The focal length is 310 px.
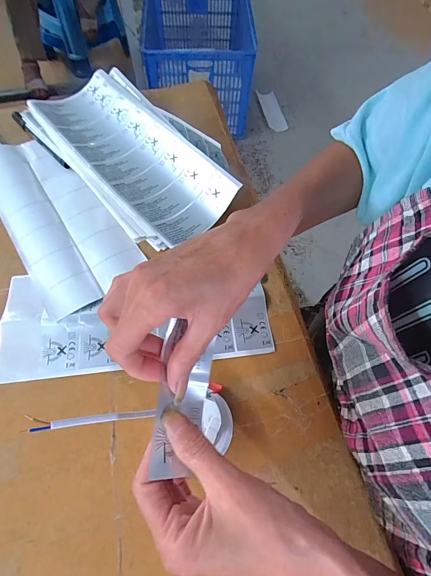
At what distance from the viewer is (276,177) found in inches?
60.69

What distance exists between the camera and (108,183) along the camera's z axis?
0.401 m

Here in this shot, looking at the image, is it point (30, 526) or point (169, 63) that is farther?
point (169, 63)

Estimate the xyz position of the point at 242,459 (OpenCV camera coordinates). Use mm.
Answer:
(25, 164, 298)

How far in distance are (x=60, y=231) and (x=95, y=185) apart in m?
0.074

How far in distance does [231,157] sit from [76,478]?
17.60 inches

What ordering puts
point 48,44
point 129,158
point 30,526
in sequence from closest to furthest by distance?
point 30,526
point 129,158
point 48,44

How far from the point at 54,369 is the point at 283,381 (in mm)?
241

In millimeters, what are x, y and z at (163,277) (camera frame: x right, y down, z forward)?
(-30, -6, 180)

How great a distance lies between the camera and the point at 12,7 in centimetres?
129.5

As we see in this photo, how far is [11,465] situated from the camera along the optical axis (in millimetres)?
291

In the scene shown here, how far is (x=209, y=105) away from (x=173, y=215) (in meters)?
0.254

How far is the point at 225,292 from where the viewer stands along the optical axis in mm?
191

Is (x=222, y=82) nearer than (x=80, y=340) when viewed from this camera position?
No

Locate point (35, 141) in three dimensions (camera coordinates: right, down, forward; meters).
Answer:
(-0.272, -0.220, 0.471)

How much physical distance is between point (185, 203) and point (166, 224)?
1.57 inches

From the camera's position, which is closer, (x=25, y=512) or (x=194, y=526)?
(x=194, y=526)

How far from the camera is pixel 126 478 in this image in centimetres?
29.2

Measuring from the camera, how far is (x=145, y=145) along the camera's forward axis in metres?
0.438

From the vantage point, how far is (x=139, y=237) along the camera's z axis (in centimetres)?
36.5

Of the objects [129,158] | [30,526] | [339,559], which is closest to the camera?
[339,559]

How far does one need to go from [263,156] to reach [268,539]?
1710 mm

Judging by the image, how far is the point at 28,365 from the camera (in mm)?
329
